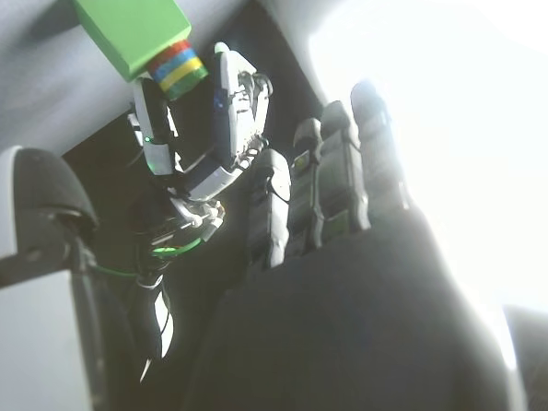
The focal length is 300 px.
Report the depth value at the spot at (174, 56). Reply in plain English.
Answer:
Approximately 28.1 centimetres.
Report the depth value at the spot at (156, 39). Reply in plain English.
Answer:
Approximately 26.4 centimetres.
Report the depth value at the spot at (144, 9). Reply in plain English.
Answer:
Approximately 26.2 centimetres.
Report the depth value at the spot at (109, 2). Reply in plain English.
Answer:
Approximately 25.5 centimetres.
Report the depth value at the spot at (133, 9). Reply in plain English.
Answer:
Approximately 25.9 centimetres.
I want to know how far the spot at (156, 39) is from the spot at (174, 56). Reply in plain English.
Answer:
roughly 2.1 centimetres
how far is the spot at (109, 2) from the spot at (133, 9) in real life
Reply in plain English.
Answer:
~1.8 centimetres
